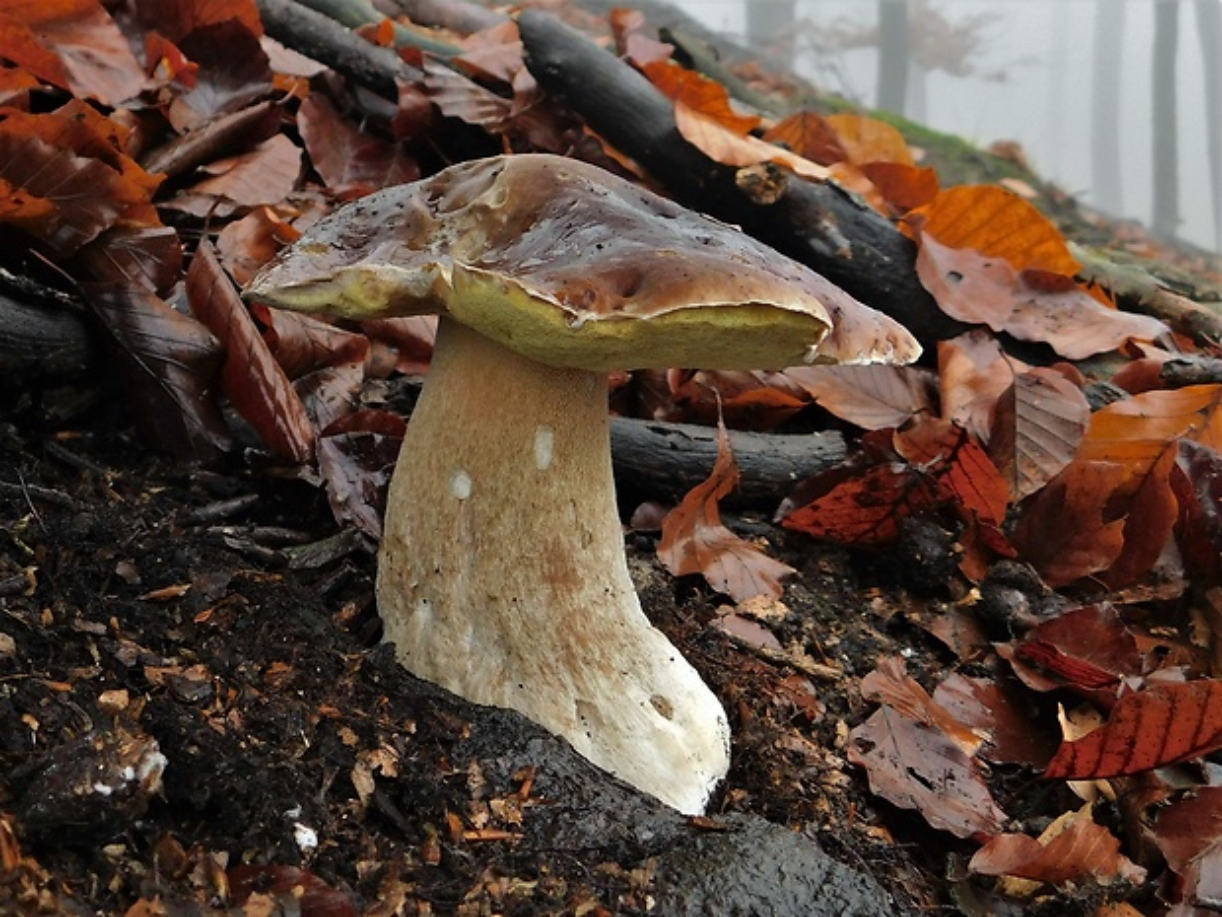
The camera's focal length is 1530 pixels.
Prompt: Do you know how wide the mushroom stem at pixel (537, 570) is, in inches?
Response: It's about 2.2 in across.

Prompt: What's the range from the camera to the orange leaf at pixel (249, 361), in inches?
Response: 14.7 in from the camera.

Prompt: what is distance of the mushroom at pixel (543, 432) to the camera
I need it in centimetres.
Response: 33.1 cm, roughly.

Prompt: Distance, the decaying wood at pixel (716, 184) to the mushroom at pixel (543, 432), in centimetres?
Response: approx 20.0 cm

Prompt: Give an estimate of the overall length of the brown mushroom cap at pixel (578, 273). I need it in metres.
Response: Somewhere around 0.120 m.

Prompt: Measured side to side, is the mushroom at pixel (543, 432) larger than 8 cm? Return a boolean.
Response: true

